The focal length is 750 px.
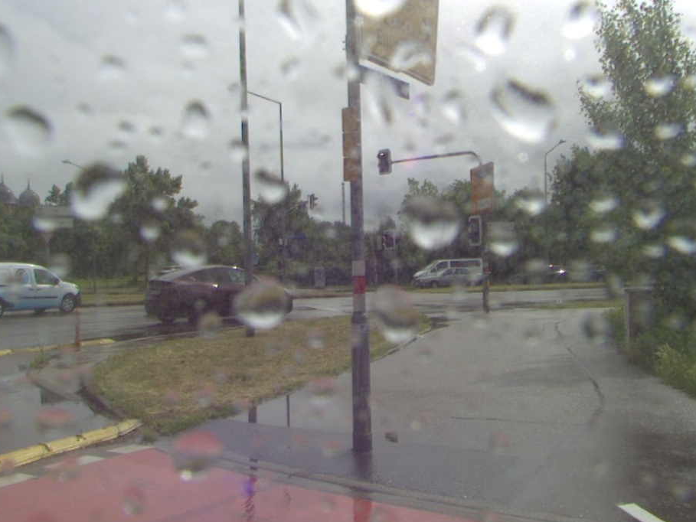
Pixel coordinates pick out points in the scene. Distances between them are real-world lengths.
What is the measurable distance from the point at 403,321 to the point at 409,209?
38.3 metres

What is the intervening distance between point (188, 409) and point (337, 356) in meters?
5.11

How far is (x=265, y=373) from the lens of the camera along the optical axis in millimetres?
11057

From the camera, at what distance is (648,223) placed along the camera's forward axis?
1312cm

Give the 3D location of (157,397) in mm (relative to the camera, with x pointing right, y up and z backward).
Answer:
(-2297, -1579, -8919)

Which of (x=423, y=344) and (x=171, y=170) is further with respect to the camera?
(x=171, y=170)

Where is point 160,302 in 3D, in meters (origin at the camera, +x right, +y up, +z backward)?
(-5.23, -1.11, -20.72)

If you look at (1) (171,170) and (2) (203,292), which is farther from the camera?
(1) (171,170)

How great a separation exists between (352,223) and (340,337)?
10.4 meters

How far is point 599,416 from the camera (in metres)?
7.50

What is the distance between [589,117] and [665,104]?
1.51 metres

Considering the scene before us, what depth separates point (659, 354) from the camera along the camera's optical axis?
939 centimetres

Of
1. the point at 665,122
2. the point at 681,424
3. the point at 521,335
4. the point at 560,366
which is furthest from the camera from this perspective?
the point at 521,335

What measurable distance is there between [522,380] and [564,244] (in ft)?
172

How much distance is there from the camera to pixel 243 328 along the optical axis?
17899mm

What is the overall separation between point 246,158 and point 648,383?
975 cm

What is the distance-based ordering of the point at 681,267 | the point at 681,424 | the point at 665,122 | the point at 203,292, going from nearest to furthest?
1. the point at 681,424
2. the point at 681,267
3. the point at 665,122
4. the point at 203,292

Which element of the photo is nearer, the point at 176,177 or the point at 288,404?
the point at 288,404

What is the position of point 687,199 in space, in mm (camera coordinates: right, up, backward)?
(5272, 913, -11941)

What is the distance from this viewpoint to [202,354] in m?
13.0

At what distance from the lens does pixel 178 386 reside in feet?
32.2

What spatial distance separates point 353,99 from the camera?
649cm

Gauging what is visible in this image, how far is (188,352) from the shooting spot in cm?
1315
